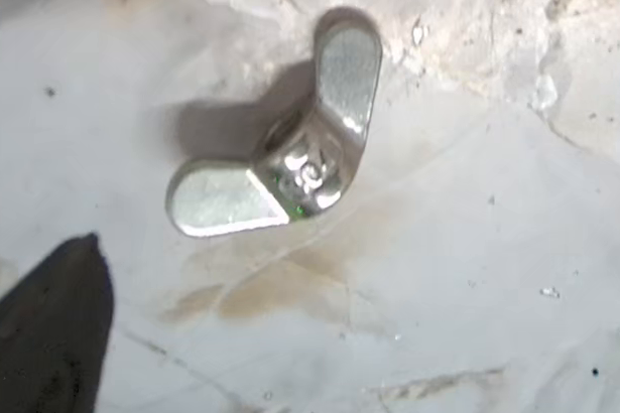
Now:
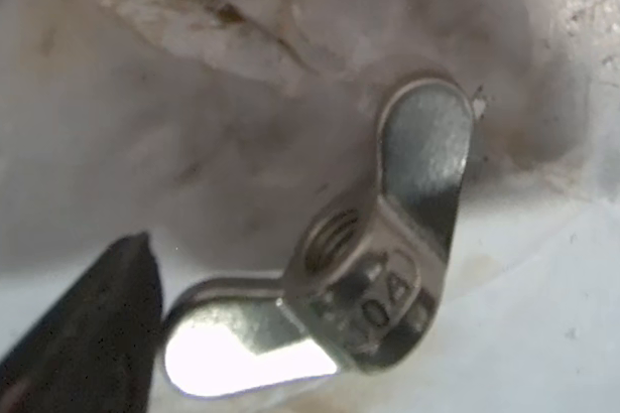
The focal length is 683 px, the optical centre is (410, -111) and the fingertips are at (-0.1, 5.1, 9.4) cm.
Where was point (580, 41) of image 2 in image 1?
out of view
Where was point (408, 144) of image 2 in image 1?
[335, 68]
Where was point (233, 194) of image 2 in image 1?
[247, 99]
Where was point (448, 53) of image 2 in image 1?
out of view
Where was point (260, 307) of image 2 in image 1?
[235, 175]
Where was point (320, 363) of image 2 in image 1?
[277, 214]
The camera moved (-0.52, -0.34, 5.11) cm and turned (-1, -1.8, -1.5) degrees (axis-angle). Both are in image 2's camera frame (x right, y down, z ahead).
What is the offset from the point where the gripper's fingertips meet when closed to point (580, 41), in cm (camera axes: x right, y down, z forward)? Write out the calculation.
Match in image 1: out of view, so can't triangulate
Depth ≈ 10.9 cm
Right of the camera = (x - centre x) × depth / focal length = (580 - 410) × 10.9 / 683 = 2.7 cm
Down from the camera = (y - centre y) × depth / focal length = (41 - (-111)) × 10.9 / 683 = 2.4 cm
From the fingertips = (right, down, depth) - fingertips = (2.7, 2.4, 10.9) - (-0.1, 5.1, 9.4) = (2.8, -2.7, 1.5) cm
Is that point where the fingertips would close? no
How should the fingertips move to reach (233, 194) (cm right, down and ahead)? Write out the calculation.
Match in image 1: (247, 99)
Lens distortion: small
Corrected for the turn = (247, 99) rotated by (1, 1.8, 1.5) degrees = (265, 81)
Parallax in y = 81 - 194 = -113 px
Pixels from centre = 81 - (-111) = 192 px
Depth = (focal length × move down - pixels from centre × move ahead) / parallax = (683 × (-0.34) - 192 × 5.11) / (-113) = (-232.22 - 981.12) / (-113) = -1213.34 / (-113) = 10.7 cm
Right of the camera ≈ -2.8 cm
Down from the camera ≈ 4.5 cm
From the fingertips = (right, down, depth) - fingertips = (-2.8, 4.5, 10.7) - (-0.1, 5.1, 9.4) = (-2.7, -0.6, 1.3) cm
Is that point where the fingertips would close? maybe
